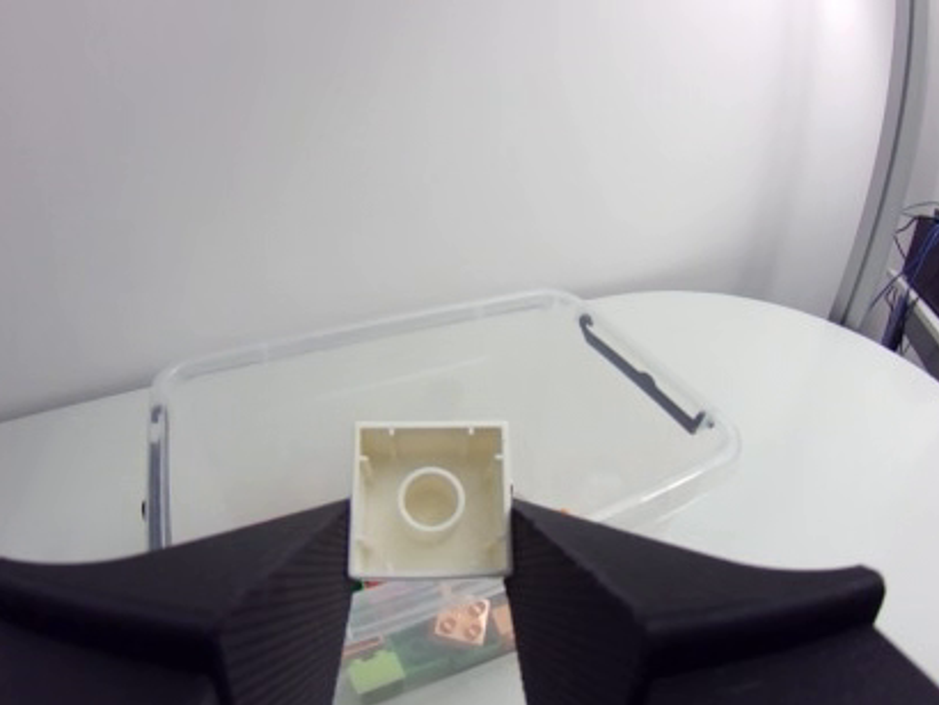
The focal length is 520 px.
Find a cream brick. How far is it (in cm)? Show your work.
Pixel: (431, 486)
Edges: (429, 424), (429, 577)
Size in the image = 577 - 424 = 153 px
Actual size ~ 3.1 cm
Distance = focal length * actual size / size in the image = 520 * 3.1 / 153 = 10.5 cm
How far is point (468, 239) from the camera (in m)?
0.625
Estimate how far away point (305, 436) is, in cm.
32.9
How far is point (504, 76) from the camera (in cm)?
52.0
